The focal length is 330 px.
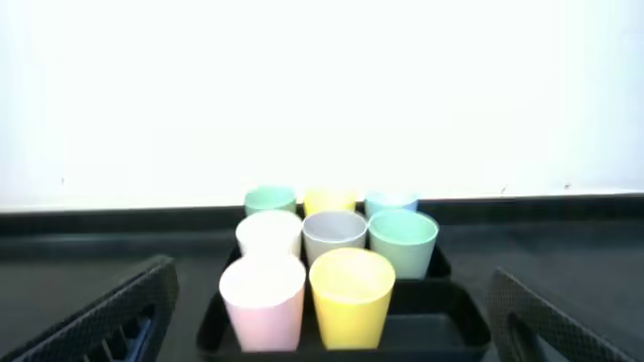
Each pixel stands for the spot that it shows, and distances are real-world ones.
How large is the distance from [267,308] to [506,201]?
40.9 cm

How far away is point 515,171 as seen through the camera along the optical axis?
1.615ft

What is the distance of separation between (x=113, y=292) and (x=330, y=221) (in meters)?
0.334

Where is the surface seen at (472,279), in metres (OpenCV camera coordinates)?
(0.196, 0.121, 0.403)

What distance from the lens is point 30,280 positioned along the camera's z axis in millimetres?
455

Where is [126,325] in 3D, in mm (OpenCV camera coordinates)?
(-43, 33, 74)

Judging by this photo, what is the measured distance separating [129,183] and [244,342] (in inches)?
14.27

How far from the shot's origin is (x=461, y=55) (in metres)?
0.438

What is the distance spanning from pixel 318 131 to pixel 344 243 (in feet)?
0.661

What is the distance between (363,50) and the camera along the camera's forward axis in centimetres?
44.1

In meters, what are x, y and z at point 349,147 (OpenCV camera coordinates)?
(0.052, -0.052, 0.489)

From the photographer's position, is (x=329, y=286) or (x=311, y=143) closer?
(x=329, y=286)

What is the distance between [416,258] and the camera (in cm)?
33.6

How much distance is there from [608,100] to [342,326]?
1.608 feet

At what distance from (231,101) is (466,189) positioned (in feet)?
1.244

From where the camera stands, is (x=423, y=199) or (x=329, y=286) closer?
(x=329, y=286)

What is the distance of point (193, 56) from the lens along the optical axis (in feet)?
1.492

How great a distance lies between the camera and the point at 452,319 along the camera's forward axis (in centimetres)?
33.8

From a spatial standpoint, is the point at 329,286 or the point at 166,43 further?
the point at 166,43

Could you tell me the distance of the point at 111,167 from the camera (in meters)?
0.515

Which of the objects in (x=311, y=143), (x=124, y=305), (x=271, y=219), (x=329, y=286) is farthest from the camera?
(x=311, y=143)

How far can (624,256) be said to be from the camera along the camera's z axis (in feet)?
1.394

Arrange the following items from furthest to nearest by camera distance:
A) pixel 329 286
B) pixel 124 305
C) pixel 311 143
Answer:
pixel 311 143, pixel 329 286, pixel 124 305
